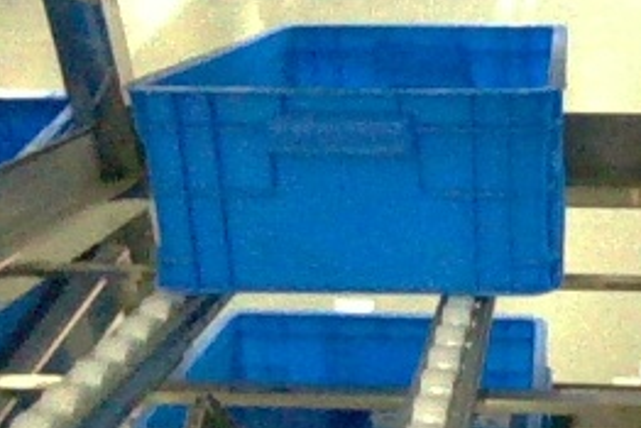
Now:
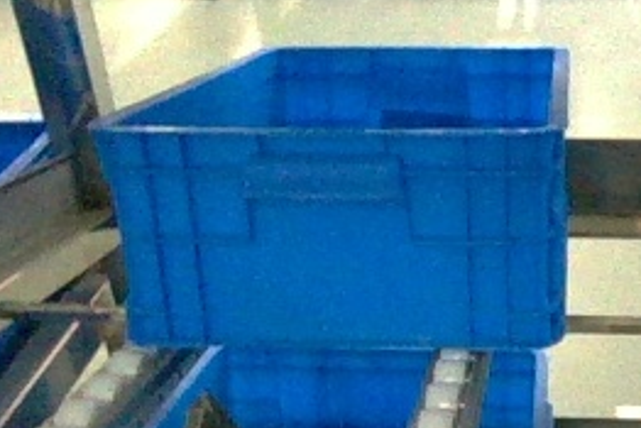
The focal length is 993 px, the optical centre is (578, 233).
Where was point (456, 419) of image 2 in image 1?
[463, 355]
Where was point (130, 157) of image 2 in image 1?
[162, 114]
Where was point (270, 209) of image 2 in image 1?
[291, 163]
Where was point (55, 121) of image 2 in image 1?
[78, 95]
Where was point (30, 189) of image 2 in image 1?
[55, 158]
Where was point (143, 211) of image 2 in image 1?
[173, 165]
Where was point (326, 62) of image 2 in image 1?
[336, 39]
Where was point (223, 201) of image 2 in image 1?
[248, 156]
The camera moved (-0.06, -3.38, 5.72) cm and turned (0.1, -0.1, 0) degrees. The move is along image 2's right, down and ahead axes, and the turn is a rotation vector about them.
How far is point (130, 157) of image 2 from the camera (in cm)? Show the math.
In image 1: (162, 114)
Lens distortion: small
With the camera's turn undone = (162, 114) rotated by (-0.1, 0.1, 0) degrees = (164, 116)
Disparity in y = 116 - 157 = -41 px
Pixels from centre = 116 - 233 = -117 px
Depth = (focal length * move down - pixels from centre * move ahead) / disparity = (993 * (-3.38) - (-117) * 5.72) / (-41) = (-3356.34 - (-669.24)) / (-41) = -2687.1 / (-41) = 65.5 cm
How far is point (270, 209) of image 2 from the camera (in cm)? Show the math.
In image 1: (291, 163)
Lens distortion: small
With the camera's turn undone = (291, 163) rotated by (-0.1, 0.1, 0) degrees = (293, 165)
Disparity in y = 165 - 209 = -44 px
Pixels from centre = 165 - 233 = -68 px
Depth = (focal length * move down - pixels from centre * move ahead) / disparity = (993 * (-3.38) - (-68) * 5.72) / (-44) = (-3356.34 - (-388.96)) / (-44) = -2967.38 / (-44) = 67.4 cm
